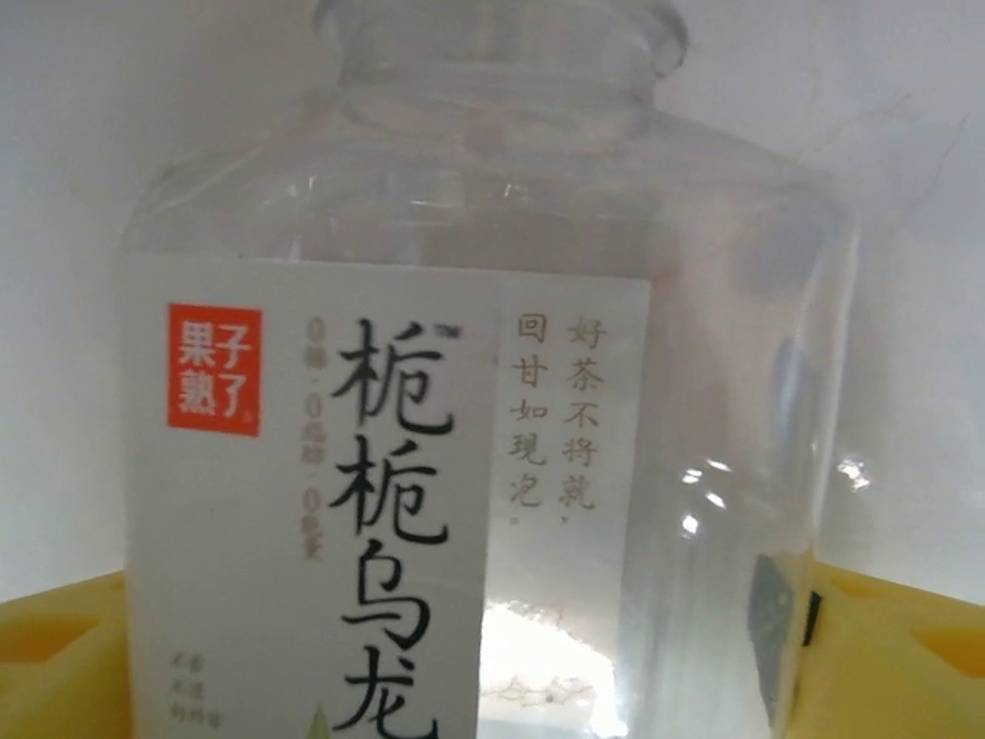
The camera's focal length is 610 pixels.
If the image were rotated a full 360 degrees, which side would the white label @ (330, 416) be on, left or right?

left

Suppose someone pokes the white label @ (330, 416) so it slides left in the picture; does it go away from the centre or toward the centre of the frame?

away from the centre

